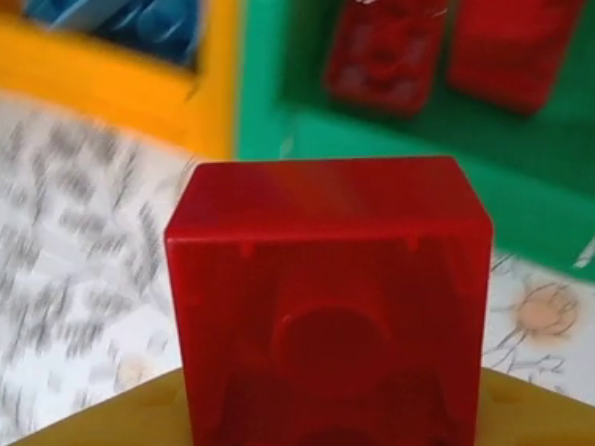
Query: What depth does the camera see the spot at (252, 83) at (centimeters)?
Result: approximately 16.1 cm
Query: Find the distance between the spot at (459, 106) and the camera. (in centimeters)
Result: approximately 20.9 cm
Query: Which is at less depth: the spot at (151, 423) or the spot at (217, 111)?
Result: the spot at (151, 423)
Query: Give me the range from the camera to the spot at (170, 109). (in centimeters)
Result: approximately 18.7 cm
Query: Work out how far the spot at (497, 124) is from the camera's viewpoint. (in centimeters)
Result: approximately 20.7 cm
